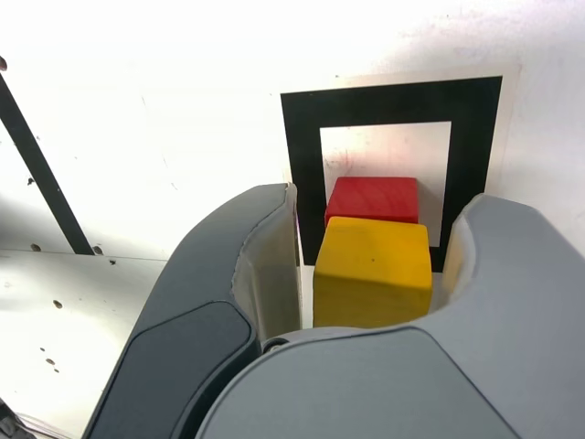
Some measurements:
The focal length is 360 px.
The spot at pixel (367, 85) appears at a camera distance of 6.4 inches.
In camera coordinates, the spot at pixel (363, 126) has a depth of 6.8 inches.
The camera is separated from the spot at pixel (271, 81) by 6.8 inches.
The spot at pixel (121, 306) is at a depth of 12.0 inches.
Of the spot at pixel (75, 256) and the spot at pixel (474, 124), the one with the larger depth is the spot at pixel (75, 256).
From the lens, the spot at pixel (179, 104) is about 7.5 inches away.
